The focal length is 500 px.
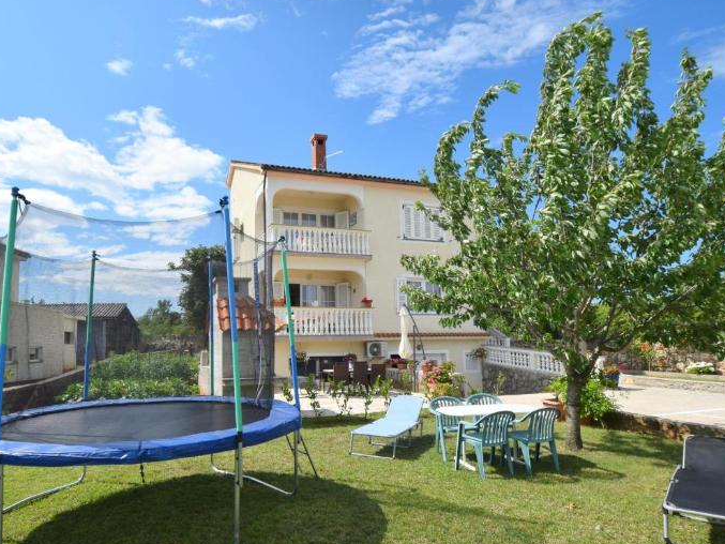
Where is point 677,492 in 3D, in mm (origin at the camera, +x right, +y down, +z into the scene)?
(2960, 2106, 5033)

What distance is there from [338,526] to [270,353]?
6.62ft

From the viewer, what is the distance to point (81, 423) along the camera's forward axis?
210 inches

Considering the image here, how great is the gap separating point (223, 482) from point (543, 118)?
24.0ft

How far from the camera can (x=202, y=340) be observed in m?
7.67

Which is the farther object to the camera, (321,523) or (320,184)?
(320,184)

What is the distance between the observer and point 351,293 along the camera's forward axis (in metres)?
20.7

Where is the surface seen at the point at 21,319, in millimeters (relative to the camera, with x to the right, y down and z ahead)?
(-3577, 498, 4919)

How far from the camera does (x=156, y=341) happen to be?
6750 millimetres

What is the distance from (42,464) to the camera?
3597 millimetres

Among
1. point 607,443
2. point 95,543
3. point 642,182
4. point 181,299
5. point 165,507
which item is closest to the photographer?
point 95,543

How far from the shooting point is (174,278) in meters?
6.19

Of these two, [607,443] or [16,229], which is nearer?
[16,229]

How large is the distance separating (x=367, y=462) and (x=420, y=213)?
15.5 m

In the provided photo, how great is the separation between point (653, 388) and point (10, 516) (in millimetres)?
19022

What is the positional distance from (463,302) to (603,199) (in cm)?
266

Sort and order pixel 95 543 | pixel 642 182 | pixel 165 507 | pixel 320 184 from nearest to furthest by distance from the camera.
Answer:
1. pixel 95 543
2. pixel 165 507
3. pixel 642 182
4. pixel 320 184

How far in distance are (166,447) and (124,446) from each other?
33cm

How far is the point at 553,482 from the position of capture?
21.5 feet

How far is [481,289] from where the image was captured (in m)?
8.26

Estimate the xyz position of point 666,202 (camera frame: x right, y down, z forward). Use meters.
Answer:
(4.27, -0.96, 7.73)

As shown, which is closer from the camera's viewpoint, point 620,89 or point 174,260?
point 174,260

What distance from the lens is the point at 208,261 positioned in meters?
6.89
